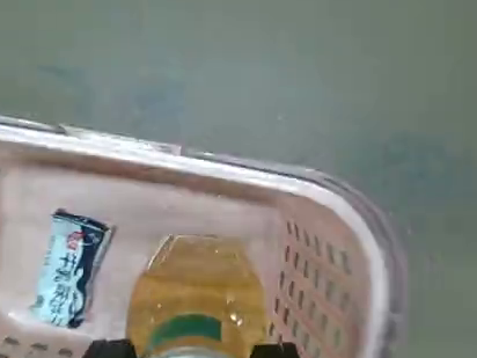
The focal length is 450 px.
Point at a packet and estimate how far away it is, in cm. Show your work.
Pixel: (68, 269)
Edge pixels: (52, 325), (84, 217)
Apparent size = √((84 - 52)² + (325 - 217)²) = 113 px
Physical size ≈ 9.1 cm
Distance from the camera = focal length × physical size / apparent size = 450 × 9.1 / 113 = 36.2 cm
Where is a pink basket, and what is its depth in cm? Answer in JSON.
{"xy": [234, 175], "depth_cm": 21.0}
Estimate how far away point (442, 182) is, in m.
0.386
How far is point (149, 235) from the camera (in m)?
0.377
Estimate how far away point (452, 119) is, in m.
0.379
